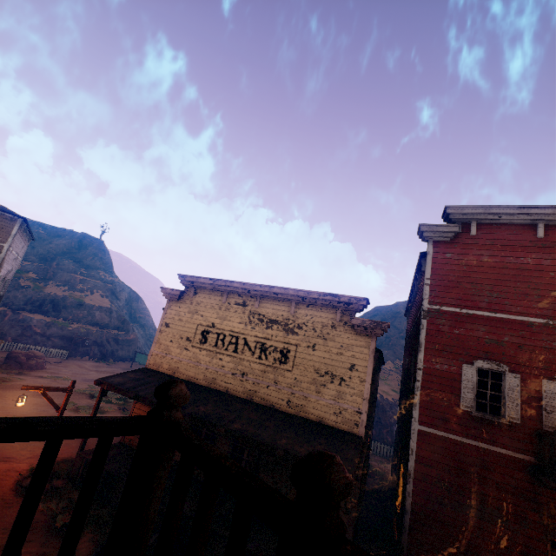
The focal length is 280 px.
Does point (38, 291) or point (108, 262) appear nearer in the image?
point (38, 291)

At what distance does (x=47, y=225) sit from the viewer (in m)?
58.7

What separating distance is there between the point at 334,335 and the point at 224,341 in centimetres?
484

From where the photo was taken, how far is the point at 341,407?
978 centimetres

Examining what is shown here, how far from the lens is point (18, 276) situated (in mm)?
40062

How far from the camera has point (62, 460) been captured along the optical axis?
11703 mm

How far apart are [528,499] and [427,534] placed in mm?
2891

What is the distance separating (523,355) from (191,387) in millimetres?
11728

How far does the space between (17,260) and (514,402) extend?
110 feet

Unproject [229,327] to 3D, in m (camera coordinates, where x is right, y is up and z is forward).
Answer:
(-2.15, -2.23, 12.38)

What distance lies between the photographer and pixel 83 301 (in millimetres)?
41125

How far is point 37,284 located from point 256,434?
157ft

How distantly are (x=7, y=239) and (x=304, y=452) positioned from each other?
23.1 meters

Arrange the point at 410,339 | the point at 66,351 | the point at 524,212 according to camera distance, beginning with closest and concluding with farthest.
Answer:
1. the point at 524,212
2. the point at 410,339
3. the point at 66,351

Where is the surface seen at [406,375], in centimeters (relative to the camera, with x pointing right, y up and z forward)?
(651, -497, 1412)

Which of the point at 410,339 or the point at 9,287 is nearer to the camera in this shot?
the point at 410,339

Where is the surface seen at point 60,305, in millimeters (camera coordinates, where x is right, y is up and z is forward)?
(-30310, -3811, 38719)

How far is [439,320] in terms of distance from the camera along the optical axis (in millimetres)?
9703

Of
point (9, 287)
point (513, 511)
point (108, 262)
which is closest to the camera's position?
point (513, 511)

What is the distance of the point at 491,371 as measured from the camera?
889cm

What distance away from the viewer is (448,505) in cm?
810

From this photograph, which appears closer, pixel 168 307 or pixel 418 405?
pixel 418 405

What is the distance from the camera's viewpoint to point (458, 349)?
9234mm
